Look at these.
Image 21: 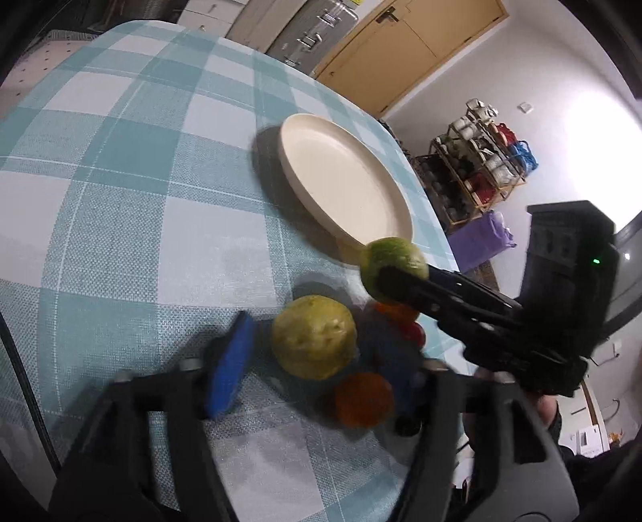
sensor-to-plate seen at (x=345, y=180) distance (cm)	31
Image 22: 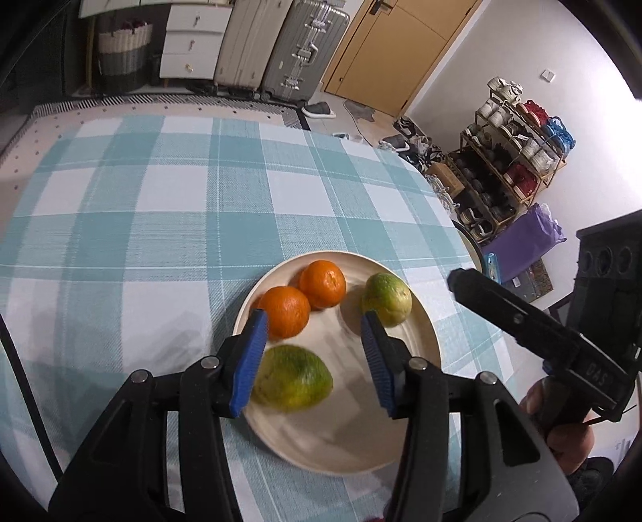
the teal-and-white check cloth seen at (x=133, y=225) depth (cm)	20
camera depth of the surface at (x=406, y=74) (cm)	184
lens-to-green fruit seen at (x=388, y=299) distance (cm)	22
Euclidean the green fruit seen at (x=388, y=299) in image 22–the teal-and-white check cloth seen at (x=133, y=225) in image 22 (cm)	26
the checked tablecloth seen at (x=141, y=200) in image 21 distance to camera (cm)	13
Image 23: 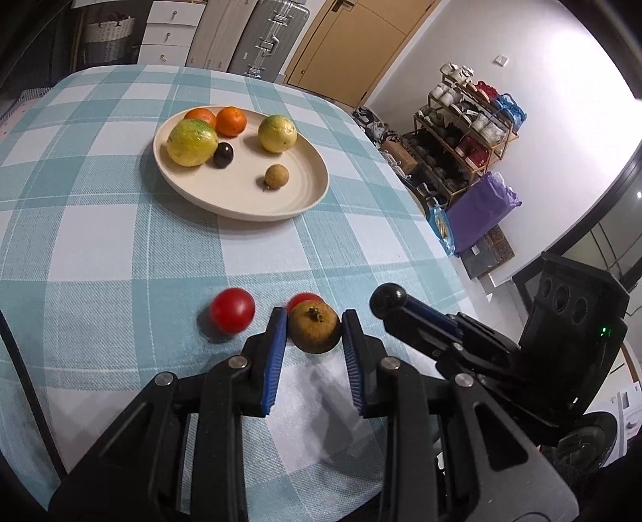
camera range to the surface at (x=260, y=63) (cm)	131
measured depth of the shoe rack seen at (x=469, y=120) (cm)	126
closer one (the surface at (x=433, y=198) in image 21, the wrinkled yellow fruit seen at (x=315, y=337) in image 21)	wrinkled yellow fruit seen at (x=315, y=337) in image 21
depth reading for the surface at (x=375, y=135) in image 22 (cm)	174
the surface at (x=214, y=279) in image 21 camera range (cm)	15
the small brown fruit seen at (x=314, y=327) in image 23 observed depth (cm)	12
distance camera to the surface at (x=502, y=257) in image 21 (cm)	151
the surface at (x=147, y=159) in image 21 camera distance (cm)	15
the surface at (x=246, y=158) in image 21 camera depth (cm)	22
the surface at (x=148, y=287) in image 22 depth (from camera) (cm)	18
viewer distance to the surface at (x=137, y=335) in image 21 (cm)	10
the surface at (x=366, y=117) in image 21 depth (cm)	56
